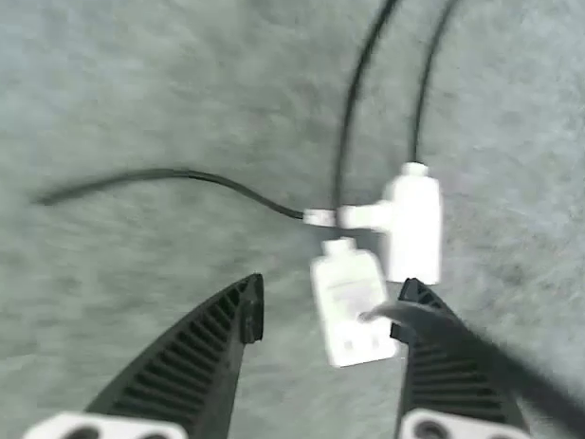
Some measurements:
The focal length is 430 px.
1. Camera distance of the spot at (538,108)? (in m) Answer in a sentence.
In camera coordinates, the spot at (538,108) has a depth of 0.234 m.
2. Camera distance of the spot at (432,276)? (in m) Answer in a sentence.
In camera coordinates, the spot at (432,276) has a depth of 0.202 m.
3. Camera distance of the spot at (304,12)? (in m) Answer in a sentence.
In camera coordinates, the spot at (304,12) has a depth of 0.219 m.
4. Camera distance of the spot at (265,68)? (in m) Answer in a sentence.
In camera coordinates, the spot at (265,68) has a depth of 0.216 m.
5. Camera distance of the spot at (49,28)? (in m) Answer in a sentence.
In camera coordinates, the spot at (49,28) has a depth of 0.204 m.
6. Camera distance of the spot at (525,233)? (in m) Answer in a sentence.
In camera coordinates, the spot at (525,233) has a depth of 0.228 m.
